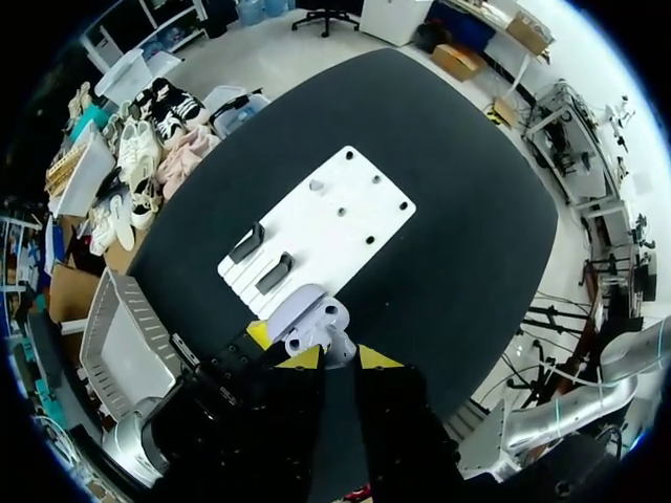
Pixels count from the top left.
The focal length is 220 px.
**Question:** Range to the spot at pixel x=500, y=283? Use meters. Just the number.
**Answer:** 0.355

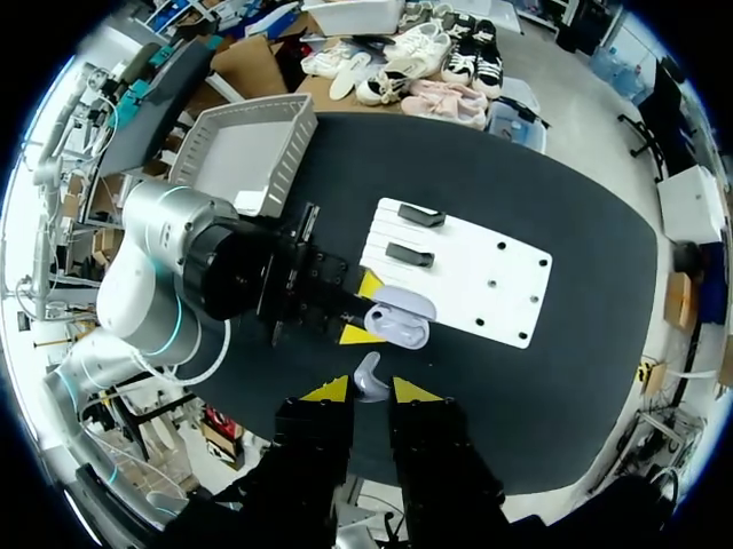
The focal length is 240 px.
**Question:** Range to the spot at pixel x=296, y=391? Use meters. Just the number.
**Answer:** 0.399

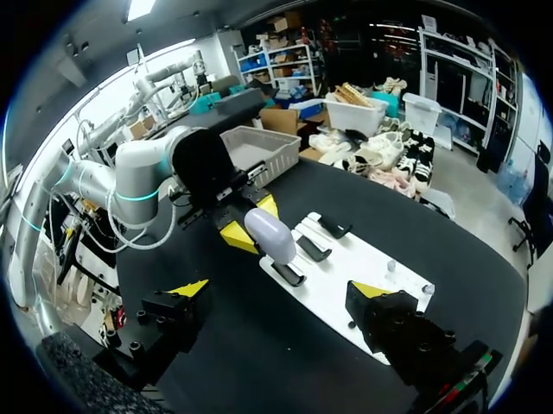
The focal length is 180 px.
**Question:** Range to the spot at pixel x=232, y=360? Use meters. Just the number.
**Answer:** 0.223

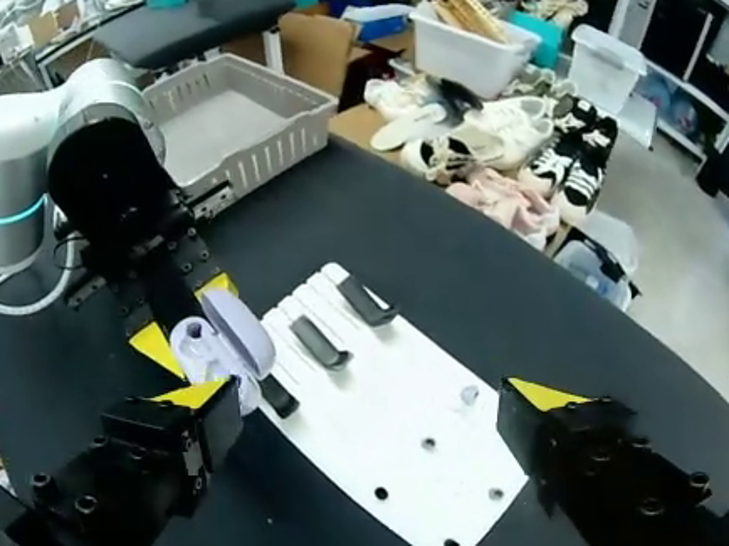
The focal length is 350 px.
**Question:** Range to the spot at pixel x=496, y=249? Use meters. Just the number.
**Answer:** 0.407

